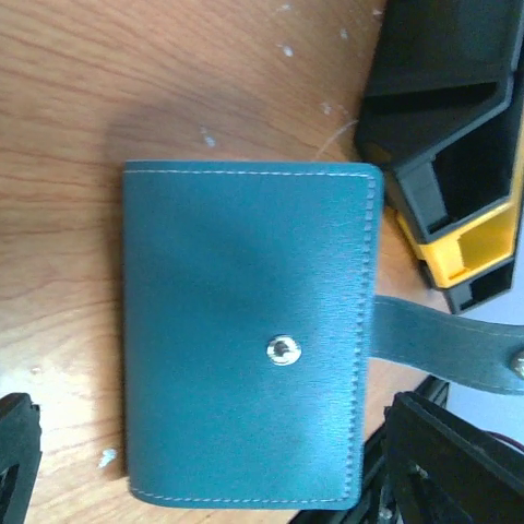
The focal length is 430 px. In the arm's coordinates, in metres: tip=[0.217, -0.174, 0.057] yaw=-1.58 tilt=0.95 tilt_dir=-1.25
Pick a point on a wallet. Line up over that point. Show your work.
Wallet: pixel (257, 321)
Spot straight below the gripper: (81, 368)
Error right in the image ≈ 0.028 m
Error up in the image ≈ 0.015 m
Image right, in the arm's axes = (cos(yaw), sin(yaw)) = (cos(-1.58), sin(-1.58)) = (-0.009, -1.000)
Image up, in the arm's axes = (-sin(yaw), cos(yaw)) = (1.000, -0.009)
Move = error right × image right + error up × image up = 0.028 × (-0.009, -1.000) + 0.015 × (1.000, -0.009) = (0.015, -0.028) m
Goal = tip + move = (0.217, -0.174) + (0.015, -0.028) = (0.232, -0.202) m
Distance to move = √(0.015² + (-0.028)²) = 0.032 m
Lined up already (within 0.02 m)? 0.032 ≥ 0.02, so no
